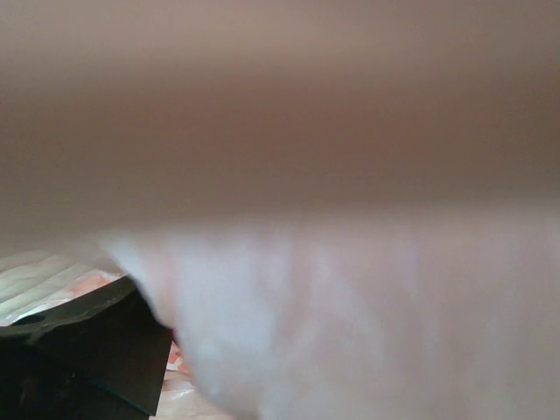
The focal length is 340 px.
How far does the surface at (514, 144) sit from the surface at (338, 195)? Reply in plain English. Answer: I'd say 7.8 cm.
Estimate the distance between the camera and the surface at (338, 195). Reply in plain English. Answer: 14.5 cm, roughly.
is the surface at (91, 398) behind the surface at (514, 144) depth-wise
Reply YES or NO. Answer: NO
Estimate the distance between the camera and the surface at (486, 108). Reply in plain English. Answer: It's roughly 14.1 cm from the lens.
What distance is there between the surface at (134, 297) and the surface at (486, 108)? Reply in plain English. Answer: Around 15.0 cm, point to point.
